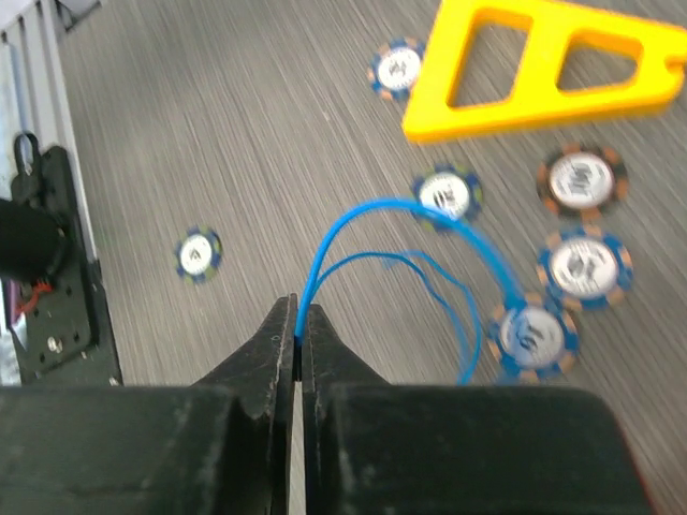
Please determine whether the spot at (33, 31) is closer to the camera than the spot at (388, 341). True or false?
false
Estimate how far from the lens the spot at (156, 196) is.
353 millimetres, roughly.
Do you think the spot at (564, 319) or the spot at (194, 178) is closer to the camera?
The spot at (564, 319), it seems.
which of the spot at (333, 164) and the spot at (432, 365) does the camera see from farther away
The spot at (333, 164) is further.
